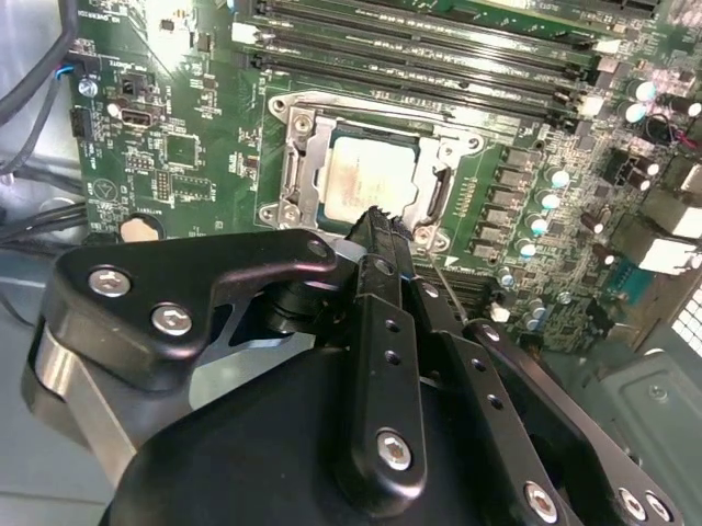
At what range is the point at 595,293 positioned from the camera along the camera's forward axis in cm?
25.3

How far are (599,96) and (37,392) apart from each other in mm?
213

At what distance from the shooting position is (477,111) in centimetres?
20.0

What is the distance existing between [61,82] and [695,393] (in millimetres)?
330

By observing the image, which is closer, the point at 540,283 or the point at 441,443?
the point at 441,443

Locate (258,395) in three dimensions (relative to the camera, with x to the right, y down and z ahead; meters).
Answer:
(-0.014, 0.021, 0.069)

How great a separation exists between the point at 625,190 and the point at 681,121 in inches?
1.48

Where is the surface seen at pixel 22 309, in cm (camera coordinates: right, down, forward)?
(-17.2, 2.6, 22.6)

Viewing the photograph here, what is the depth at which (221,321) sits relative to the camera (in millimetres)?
92

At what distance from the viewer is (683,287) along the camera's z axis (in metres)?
0.21

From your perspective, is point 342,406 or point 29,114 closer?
point 342,406

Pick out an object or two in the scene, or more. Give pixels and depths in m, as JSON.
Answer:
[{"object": "cpu", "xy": [368, 181], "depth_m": 0.211}]

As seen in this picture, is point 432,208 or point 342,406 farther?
point 432,208

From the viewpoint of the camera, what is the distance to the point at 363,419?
6.5cm

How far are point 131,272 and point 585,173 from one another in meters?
0.21

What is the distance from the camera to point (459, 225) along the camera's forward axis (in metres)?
0.23

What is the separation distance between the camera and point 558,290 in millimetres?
252

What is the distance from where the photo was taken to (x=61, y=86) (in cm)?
21.0
